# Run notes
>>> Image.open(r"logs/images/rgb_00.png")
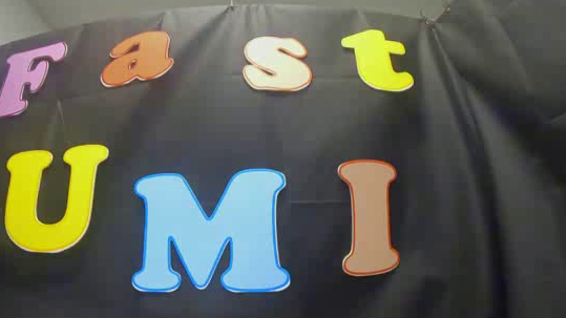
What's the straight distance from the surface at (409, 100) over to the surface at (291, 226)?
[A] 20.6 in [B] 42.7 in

A

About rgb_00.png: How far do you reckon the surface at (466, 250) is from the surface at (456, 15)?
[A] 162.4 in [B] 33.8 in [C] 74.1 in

B

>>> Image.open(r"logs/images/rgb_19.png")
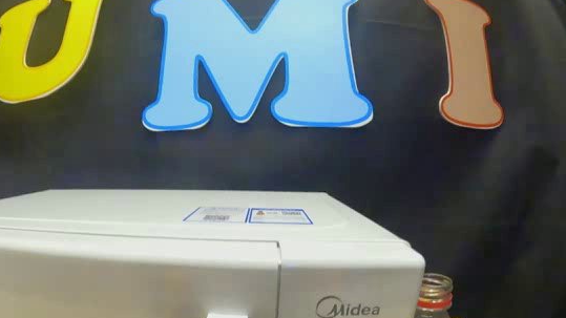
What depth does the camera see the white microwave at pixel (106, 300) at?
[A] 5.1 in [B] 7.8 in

A

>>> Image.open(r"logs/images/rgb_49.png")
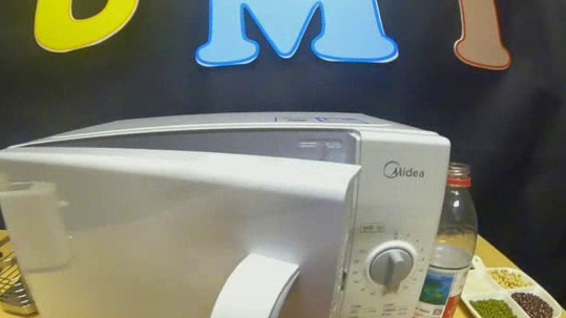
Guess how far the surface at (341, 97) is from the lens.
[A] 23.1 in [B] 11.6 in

A

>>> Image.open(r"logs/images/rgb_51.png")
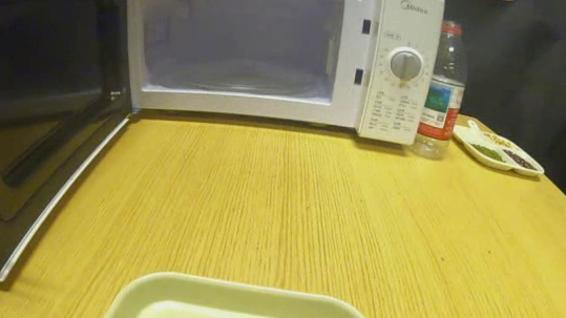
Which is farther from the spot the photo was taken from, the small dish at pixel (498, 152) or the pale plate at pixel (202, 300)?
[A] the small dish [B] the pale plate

A

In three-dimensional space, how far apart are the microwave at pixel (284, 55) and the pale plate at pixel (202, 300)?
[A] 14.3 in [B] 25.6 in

A

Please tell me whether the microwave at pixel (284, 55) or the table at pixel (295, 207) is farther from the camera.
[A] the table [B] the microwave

B

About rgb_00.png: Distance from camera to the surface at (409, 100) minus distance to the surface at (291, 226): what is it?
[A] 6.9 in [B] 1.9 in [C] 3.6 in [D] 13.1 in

A

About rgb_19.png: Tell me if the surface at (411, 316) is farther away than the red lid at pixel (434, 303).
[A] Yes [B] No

B

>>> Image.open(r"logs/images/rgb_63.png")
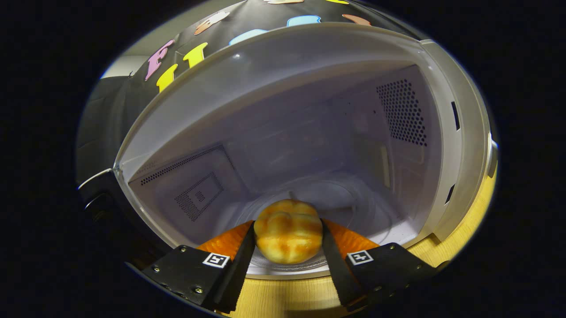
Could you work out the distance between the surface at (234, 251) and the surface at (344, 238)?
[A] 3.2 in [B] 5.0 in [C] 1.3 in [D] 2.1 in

A

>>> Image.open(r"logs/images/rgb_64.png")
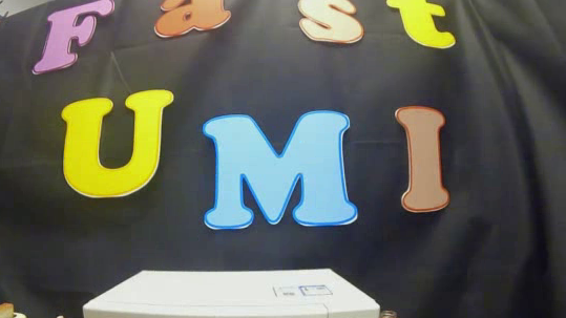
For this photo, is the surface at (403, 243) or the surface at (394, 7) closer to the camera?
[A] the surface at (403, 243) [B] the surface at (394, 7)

A

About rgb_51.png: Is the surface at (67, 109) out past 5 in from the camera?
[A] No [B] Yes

B

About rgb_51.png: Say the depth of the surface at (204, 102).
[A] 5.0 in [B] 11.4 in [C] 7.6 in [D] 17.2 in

D

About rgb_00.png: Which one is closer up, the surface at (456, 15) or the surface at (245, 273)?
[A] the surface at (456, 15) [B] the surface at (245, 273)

B

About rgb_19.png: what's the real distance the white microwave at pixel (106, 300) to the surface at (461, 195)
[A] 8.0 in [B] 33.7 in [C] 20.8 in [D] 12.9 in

C

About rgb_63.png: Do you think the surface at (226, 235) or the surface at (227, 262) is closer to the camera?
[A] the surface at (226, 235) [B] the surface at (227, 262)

B

